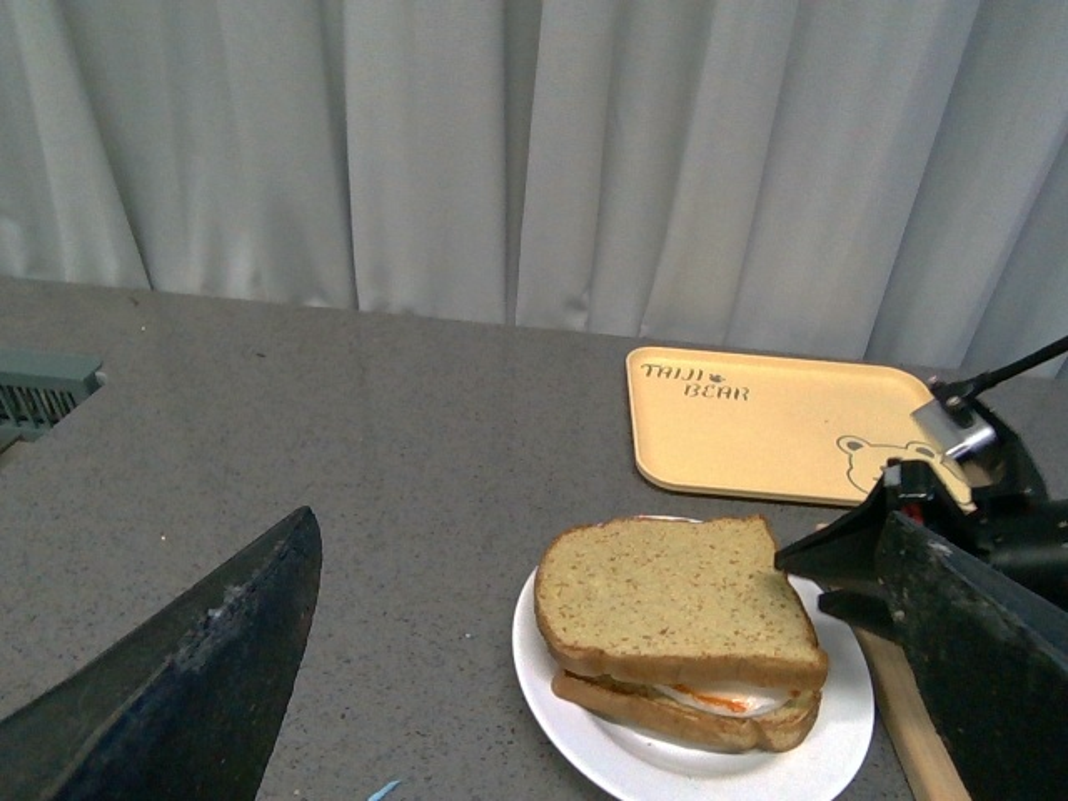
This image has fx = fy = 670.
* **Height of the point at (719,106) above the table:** 25 cm
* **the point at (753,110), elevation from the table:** 25 cm
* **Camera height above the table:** 34 cm
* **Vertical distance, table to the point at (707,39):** 31 cm
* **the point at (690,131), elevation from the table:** 23 cm
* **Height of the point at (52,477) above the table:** 0 cm
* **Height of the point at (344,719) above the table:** 0 cm
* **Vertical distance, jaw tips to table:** 27 cm
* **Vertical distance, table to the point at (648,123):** 23 cm
